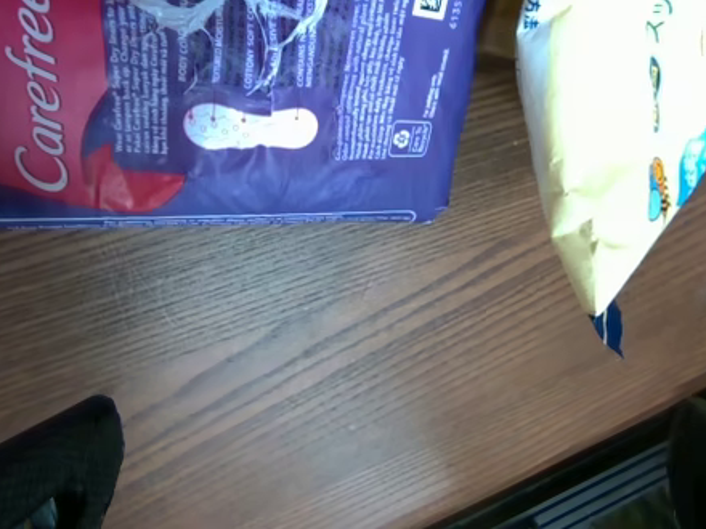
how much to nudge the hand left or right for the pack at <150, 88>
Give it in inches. left 1.9 in
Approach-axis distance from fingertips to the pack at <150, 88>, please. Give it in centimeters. about 3.9 cm
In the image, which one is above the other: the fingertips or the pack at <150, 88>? the pack at <150, 88>
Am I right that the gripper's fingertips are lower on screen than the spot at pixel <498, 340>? yes
